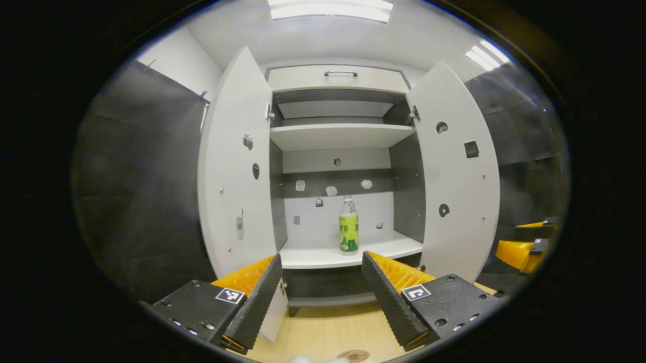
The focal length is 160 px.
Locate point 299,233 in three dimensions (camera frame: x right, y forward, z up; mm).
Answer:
(-100, 663, -241)

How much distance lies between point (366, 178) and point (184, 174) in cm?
97.0

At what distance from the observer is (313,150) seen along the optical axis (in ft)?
2.21

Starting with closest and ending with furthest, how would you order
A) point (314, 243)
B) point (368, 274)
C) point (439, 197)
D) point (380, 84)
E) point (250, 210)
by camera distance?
1. point (368, 274)
2. point (250, 210)
3. point (439, 197)
4. point (380, 84)
5. point (314, 243)

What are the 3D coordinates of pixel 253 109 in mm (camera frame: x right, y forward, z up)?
(-146, 288, 182)

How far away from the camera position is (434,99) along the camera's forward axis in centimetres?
30.0

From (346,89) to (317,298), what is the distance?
807 mm

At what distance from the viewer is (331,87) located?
0.42 metres

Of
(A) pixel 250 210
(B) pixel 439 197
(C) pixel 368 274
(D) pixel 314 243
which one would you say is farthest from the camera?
(D) pixel 314 243

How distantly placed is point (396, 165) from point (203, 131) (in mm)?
666

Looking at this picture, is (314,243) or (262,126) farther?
(314,243)

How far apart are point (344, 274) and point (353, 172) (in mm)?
518

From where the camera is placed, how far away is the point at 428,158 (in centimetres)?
39.5

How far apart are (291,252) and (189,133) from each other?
0.94 metres

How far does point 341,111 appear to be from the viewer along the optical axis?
616mm

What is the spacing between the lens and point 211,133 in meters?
0.16

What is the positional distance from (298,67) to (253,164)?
44.3 cm

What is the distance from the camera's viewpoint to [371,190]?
0.68 metres

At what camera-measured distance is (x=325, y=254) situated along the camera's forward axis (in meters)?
0.47

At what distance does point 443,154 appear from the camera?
321 millimetres

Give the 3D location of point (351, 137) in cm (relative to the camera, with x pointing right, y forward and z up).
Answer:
(10.4, 54.5, 18.6)

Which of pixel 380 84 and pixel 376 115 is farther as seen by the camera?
pixel 376 115
